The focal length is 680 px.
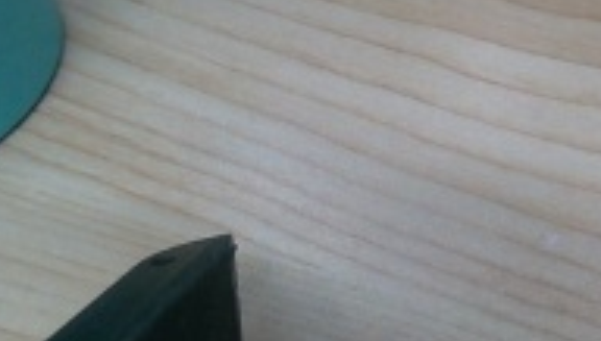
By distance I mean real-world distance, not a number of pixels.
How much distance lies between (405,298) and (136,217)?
0.049 meters

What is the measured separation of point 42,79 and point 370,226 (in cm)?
7.0

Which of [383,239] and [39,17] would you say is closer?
[383,239]

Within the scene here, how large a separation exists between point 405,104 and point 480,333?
4.7 cm

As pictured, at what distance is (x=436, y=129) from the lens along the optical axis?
0.405ft

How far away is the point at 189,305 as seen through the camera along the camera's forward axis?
8.0 centimetres

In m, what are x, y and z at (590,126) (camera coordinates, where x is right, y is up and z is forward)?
(0.052, 0.008, 0.118)

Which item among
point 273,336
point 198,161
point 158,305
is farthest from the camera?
point 198,161

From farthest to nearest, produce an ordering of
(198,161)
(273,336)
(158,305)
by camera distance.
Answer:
1. (198,161)
2. (273,336)
3. (158,305)

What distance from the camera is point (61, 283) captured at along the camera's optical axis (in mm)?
121

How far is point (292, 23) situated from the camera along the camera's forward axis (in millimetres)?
144

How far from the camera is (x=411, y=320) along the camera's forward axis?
10.5 cm

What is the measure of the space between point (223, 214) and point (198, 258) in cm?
3.7

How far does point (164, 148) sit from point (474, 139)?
0.185ft

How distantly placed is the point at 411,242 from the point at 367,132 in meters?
0.024

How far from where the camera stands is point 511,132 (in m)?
0.120

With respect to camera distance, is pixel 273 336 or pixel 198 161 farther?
pixel 198 161

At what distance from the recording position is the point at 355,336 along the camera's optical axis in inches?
4.14

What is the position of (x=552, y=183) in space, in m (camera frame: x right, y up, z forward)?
(0.043, -0.002, 0.113)

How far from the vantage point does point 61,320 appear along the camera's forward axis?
0.116m

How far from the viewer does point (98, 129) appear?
0.453 ft

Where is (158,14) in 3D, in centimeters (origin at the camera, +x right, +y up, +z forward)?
(-2.8, 3.1, 15.2)
